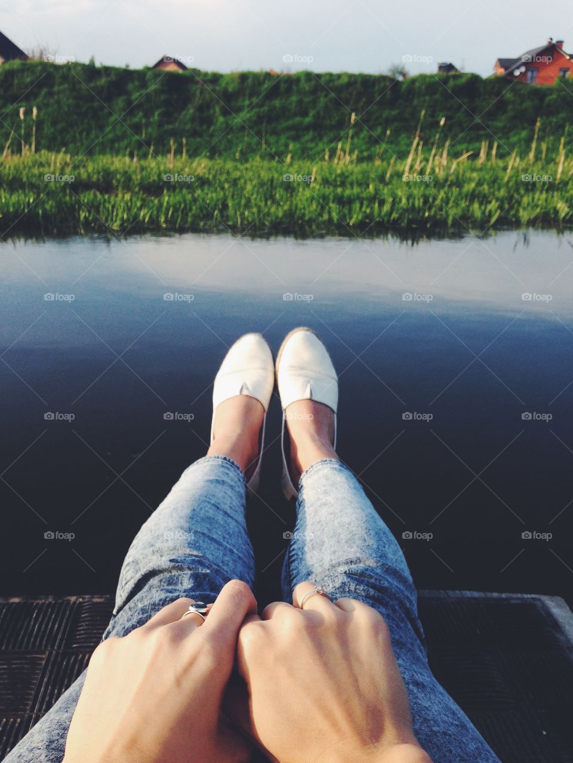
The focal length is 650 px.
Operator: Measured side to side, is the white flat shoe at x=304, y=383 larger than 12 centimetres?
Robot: No.
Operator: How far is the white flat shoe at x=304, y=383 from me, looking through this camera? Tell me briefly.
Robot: I'd say 78.4 centimetres.
